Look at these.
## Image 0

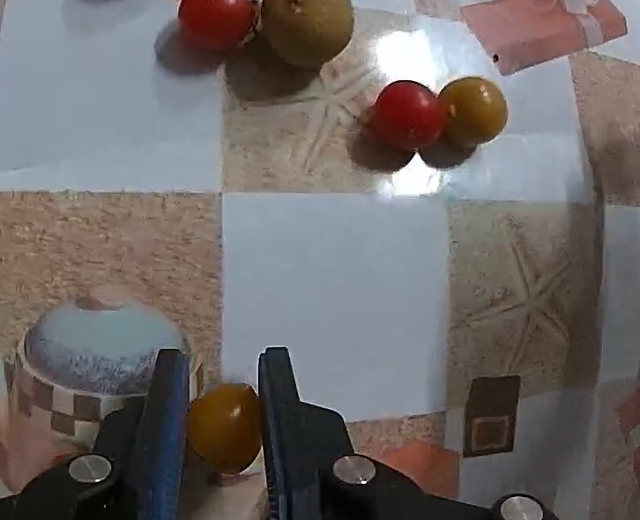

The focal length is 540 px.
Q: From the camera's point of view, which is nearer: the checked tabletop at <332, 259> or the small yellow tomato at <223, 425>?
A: small yellow tomato
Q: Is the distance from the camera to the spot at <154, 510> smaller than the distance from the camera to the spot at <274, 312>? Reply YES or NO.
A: YES
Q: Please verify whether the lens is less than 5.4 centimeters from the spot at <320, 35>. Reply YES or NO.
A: NO
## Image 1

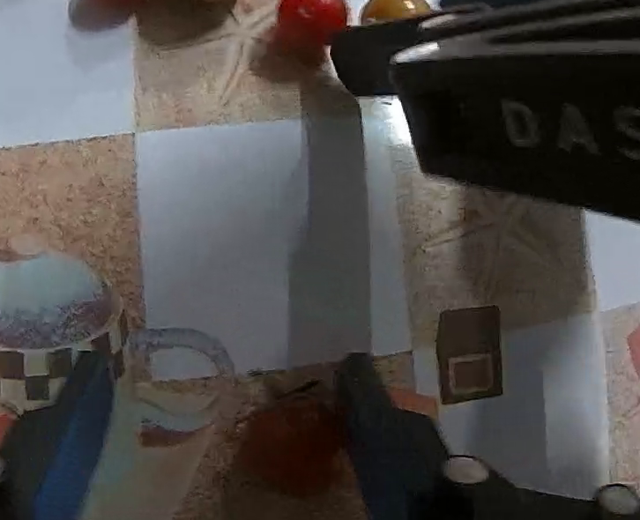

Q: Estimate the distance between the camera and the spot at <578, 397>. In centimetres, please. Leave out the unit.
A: 14.9
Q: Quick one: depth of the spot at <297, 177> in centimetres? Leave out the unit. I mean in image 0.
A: 13.0
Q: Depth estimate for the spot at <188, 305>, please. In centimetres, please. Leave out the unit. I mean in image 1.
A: 12.7
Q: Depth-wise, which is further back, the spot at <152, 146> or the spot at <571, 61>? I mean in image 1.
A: spot at <152, 146>
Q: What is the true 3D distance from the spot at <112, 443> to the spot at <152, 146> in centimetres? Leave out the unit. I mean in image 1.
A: 7.5
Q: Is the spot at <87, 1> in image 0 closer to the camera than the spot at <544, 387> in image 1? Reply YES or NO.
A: YES
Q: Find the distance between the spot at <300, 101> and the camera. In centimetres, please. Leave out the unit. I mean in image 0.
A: 13.3
